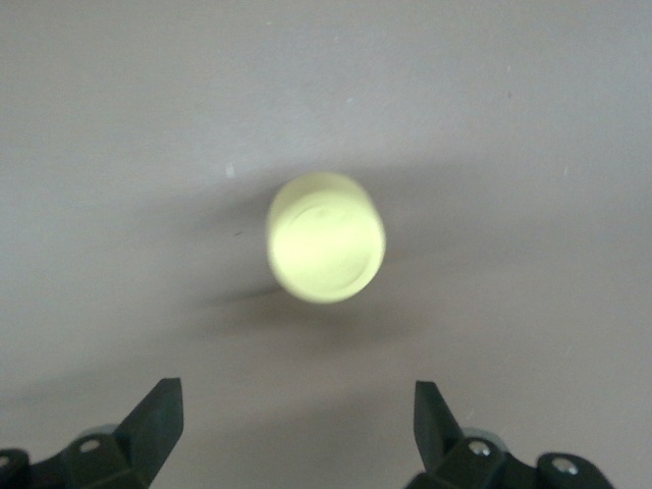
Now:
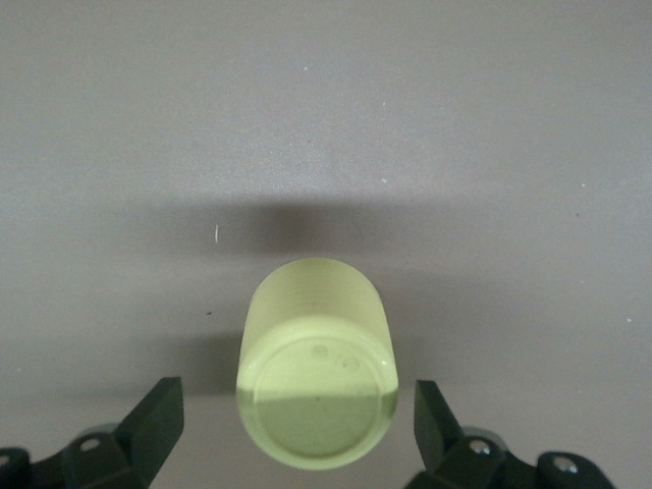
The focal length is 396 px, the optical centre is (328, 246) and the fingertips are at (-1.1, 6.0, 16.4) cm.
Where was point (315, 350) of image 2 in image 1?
[319, 213]
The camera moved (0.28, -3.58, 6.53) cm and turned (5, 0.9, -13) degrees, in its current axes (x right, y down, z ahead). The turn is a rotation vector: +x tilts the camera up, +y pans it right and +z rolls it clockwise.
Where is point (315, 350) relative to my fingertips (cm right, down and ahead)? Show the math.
Match in image 1: (319, 213)
Lens distortion: small
Without the rotation = (319, 213) rotated by (-5, -0.9, 13) degrees = (317, 245)
Shift in y = 245 - 350 = -105 px
Pixels from centre = 245 - 246 = -1 px
Depth = (focal length · move down - pixels from centre · move ahead) / shift = (396 · (-3.58) - (-1) · 6.53) / (-105) = (-1417.68 - (-6.53)) / (-105) = -1411.15 / (-105) = 13.4 cm
Right of the camera = (x - centre x) · depth / focal length = (315 - 328) · 13.4 / 396 = -0.4 cm
Down from the camera = (y - centre y) · depth / focal length = (350 - 246) · 13.4 / 396 = 3.5 cm
Offset = (right, down, depth) - fingertips = (-0.4, 3.5, 13.4) - (-1.1, 6.0, 16.4) = (0.7, -2.5, -3.0) cm
Is that point where the fingertips would close? no
